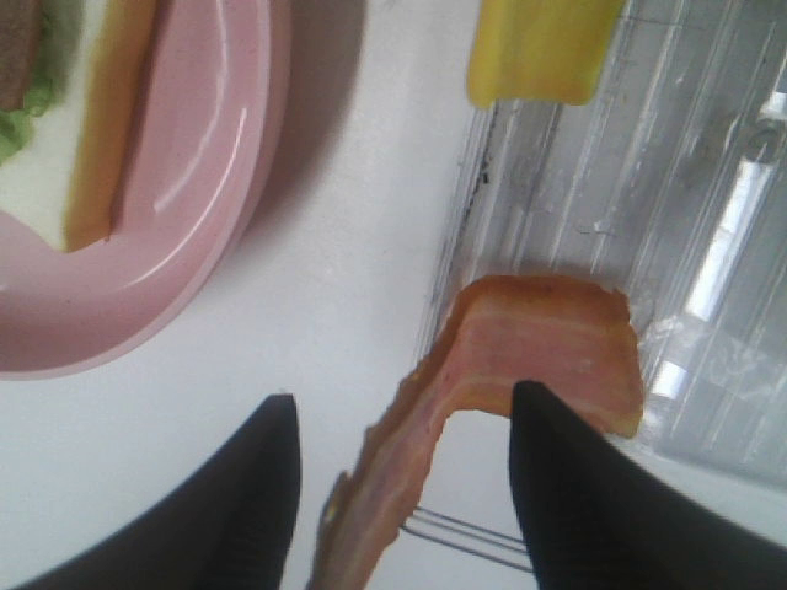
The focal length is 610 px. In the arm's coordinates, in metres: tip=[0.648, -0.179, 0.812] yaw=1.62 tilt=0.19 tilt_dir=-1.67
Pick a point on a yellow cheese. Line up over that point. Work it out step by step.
Yellow cheese: pixel (541, 51)
Where the gripper would land: (395, 432)
Offset right in the picture ≈ 0.023 m
Offset up in the picture ≈ 0.071 m
Picture right, in the arm's axes = (cos(yaw), sin(yaw)) = (cos(1.62), sin(1.62)) = (-0.049, 0.999)
Picture up, in the arm's axes = (-sin(yaw), cos(yaw)) = (-0.999, -0.049)
Move = offset right × picture right + offset up × picture up = 0.023 × (-0.049, 0.999) + 0.071 × (-0.999, -0.049) = (-0.072, 0.019) m
Target = tip + move = (0.648, -0.179) + (-0.072, 0.019) = (0.576, -0.160) m
Length of the move = √((-0.072)² + 0.019²) = 0.074 m
Already lined up (within 0.02 m)? 0.074 ≥ 0.02, so no
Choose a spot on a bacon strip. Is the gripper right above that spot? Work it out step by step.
Bacon strip: pixel (541, 339)
Where the gripper would land: (395, 432)
Offset right in the picture ≈ 0.032 m
Offset up in the picture ≈ -0.005 m (measured parallel to the ground, though from here the point appears above the landing spot)
Picture right, in the arm's axes = (cos(yaw), sin(yaw)) = (cos(1.62), sin(1.62)) = (-0.049, 0.999)
Picture up, in the arm's axes = (-sin(yaw), cos(yaw)) = (-0.999, -0.049)
Move = offset right × picture right + offset up × picture up = 0.032 × (-0.049, 0.999) + (-0.005) × (-0.999, -0.049) = (0.003, 0.032) m
Target = tip + move = (0.648, -0.179) + (0.003, 0.032) = (0.651, -0.147) m
Length of the move = √(0.003² + 0.032²) = 0.032 m
Lined up (within 0.02 m)? 0.032 ≥ 0.02, so no
